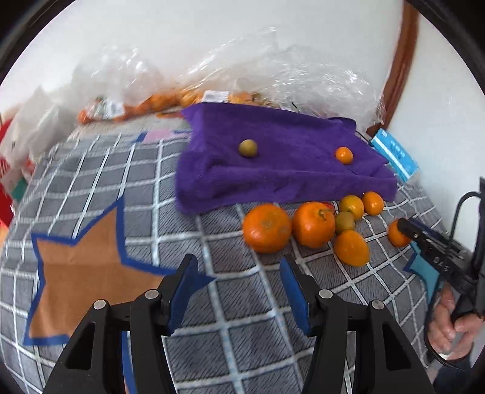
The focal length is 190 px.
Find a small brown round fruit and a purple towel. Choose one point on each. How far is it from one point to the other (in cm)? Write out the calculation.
Small brown round fruit: at (248, 148), depth ≈ 22.8 cm
Purple towel: at (292, 173), depth ≈ 17.9 cm
Difference in the image plane ≈ 5.9 cm
Depth difference = 22.8 - 17.9 = 4.9 cm
Straight-line distance = √(difference in the image plane² + depth difference²) = √(5.9² + 4.9²) = 7.7 cm
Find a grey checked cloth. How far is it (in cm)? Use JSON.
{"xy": [239, 341], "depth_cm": 10.1}
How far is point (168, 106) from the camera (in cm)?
34.2
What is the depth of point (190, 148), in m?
0.20
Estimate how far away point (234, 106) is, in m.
0.30
